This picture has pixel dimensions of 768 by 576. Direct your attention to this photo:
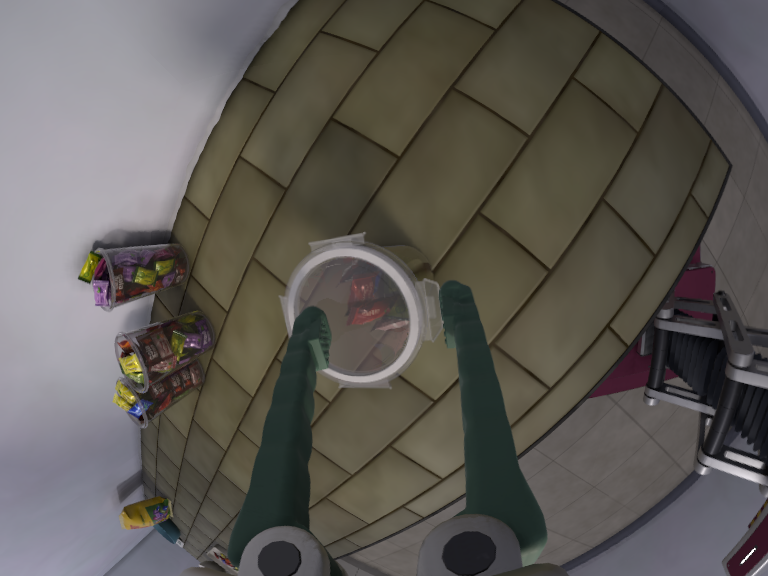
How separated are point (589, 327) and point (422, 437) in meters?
0.25

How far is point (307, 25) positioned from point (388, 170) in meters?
0.25

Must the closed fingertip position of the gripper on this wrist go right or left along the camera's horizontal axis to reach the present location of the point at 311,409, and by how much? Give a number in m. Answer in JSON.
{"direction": "left", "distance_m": 0.027}

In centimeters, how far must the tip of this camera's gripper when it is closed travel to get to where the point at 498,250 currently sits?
17.2

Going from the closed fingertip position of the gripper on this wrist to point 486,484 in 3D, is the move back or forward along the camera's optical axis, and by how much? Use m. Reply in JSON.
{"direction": "back", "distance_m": 0.122}

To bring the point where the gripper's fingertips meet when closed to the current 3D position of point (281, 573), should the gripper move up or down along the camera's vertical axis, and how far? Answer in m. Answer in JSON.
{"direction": "down", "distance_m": 0.037}

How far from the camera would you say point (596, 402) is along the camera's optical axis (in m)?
0.99

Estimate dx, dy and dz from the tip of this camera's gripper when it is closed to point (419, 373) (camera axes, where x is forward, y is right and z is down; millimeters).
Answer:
(163, 41, 84)

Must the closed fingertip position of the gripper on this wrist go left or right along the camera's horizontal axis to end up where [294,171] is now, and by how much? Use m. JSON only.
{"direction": "left", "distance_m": 0.106}

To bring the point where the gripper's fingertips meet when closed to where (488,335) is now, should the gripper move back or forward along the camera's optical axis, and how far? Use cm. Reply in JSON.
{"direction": "forward", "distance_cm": 13.4}

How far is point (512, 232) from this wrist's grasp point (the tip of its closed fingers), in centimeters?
18.3

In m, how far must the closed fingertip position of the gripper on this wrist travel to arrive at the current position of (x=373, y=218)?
0.17

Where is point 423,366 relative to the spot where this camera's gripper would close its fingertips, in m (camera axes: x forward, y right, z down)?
(0.160, 0.045, 0.075)

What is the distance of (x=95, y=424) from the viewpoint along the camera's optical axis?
0.40 metres

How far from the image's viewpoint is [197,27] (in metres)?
0.20

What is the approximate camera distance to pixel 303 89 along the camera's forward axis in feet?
0.99

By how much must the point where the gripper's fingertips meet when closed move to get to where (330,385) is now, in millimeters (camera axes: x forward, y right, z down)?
(198, -69, 112)

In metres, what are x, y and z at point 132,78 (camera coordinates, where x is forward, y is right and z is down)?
(0.184, -0.274, -0.228)

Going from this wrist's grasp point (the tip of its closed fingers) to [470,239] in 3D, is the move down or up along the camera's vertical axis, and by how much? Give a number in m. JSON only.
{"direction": "up", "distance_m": 0.065}

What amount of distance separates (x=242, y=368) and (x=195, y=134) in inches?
13.91
